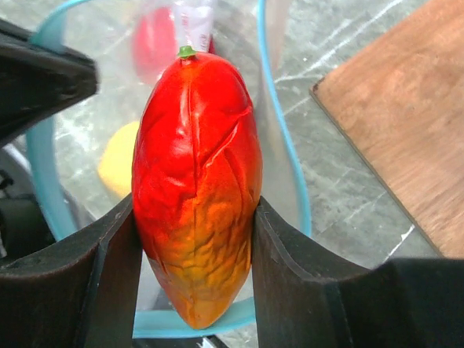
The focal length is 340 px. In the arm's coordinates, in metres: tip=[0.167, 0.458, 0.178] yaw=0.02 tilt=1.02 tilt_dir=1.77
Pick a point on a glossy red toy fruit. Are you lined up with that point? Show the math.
Glossy red toy fruit: at (197, 149)
Spot straight below the gripper: (198, 200)
Error right in the image ~ 0.015 m
Error up in the image ~ 0.015 m
Image right, in the arm's axes = (cos(yaw), sin(yaw)) = (cos(0.02), sin(0.02)) = (1.000, 0.020)
Image up, in the arm's axes = (-sin(yaw), cos(yaw)) = (-0.020, 1.000)
Move = error right * image right + error up * image up = 0.015 * (1.000, 0.020) + 0.015 * (-0.020, 1.000) = (0.015, 0.015) m
Goal = tip + move = (0.167, 0.458) + (0.015, 0.015) = (0.182, 0.473) m
Distance to move = sqrt(0.015**2 + 0.015**2) = 0.021 m
Lined up (within 0.02 m)? 0.021 >= 0.02, so no
